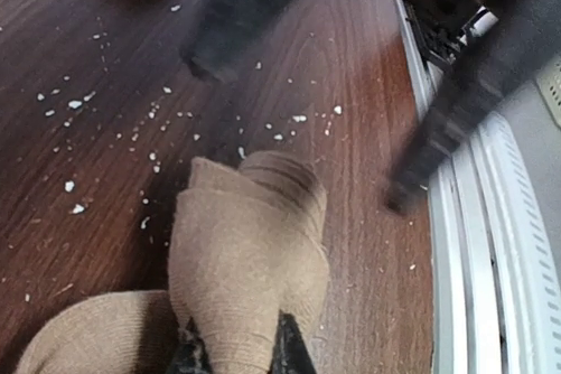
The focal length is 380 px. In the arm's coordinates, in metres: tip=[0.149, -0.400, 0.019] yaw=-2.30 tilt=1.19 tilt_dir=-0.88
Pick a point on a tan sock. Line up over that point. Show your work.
Tan sock: pixel (248, 261)
Going straight down, the gripper lands at: (241, 331)
Offset right in the image ~ -0.006 m
Offset up in the image ~ 0.014 m
Image right, in the arm's axes = (cos(yaw), sin(yaw)) = (cos(-2.30), sin(-2.30)) = (-0.666, -0.746)
Image up, in the arm's axes = (-sin(yaw), cos(yaw)) = (0.746, -0.666)
Move = offset right * image right + offset up * image up = -0.006 * (-0.666, -0.746) + 0.014 * (0.746, -0.666) = (0.014, -0.005) m
Goal = tip + move = (0.149, -0.400) + (0.014, -0.005) = (0.163, -0.405) m
Length of the move = sqrt(0.014**2 + (-0.005)**2) = 0.015 m
Already lined up (within 0.02 m)? 0.015 < 0.02, so yes
